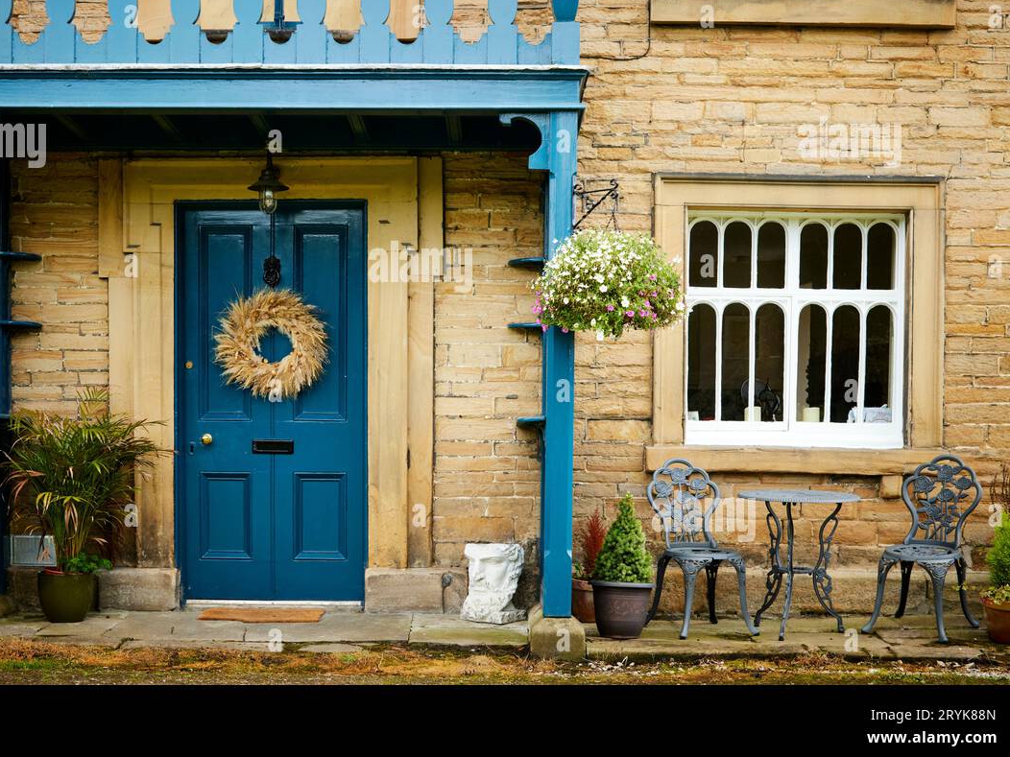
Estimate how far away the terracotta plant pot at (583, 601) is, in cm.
785.9
